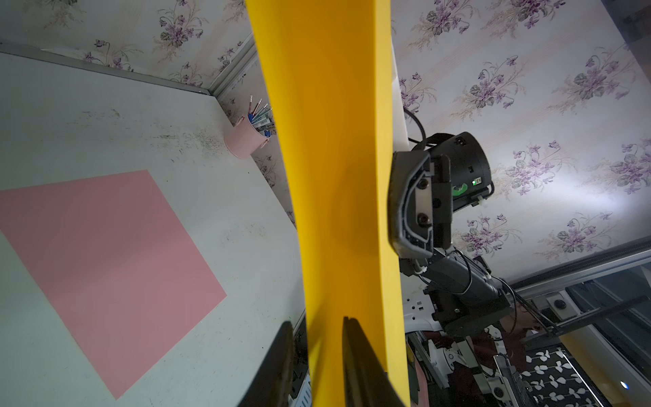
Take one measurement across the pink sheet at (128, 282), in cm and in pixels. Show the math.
True span ≈ 29.6 cm
Edge pixels: (61, 182), (172, 346)
Apparent span = sqrt((172 - 61)^2 + (346 - 182)^2) = 198 px
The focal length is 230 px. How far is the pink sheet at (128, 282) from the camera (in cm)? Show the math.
Distance from the camera = focal length * true span / apparent span = 230 * 29.6 / 198 = 34.4 cm
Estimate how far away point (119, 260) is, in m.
0.366
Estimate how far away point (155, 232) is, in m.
0.429
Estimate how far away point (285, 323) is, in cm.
8.9
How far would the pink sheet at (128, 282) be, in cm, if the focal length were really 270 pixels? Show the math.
Distance from the camera = focal length * true span / apparent span = 270 * 29.6 / 198 = 40.4 cm
